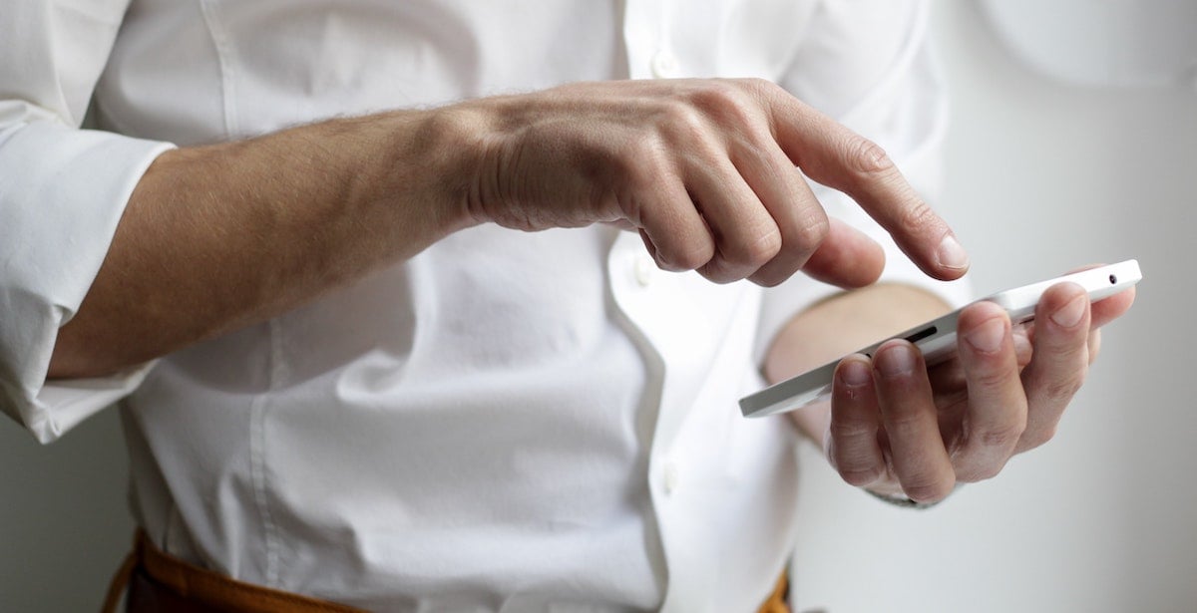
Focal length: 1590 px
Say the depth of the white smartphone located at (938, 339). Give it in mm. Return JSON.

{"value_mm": 498}

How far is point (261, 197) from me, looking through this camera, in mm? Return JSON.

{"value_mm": 539}

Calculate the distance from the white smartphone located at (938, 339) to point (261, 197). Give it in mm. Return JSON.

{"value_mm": 228}

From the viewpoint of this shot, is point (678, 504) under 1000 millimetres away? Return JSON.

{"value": true}

